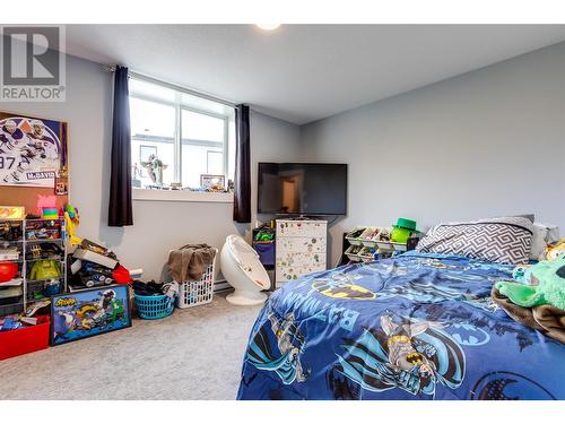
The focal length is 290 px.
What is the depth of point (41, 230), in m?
2.19
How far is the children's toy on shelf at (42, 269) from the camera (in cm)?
224.8
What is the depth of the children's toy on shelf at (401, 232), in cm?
300.0
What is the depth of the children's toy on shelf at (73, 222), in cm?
237.3
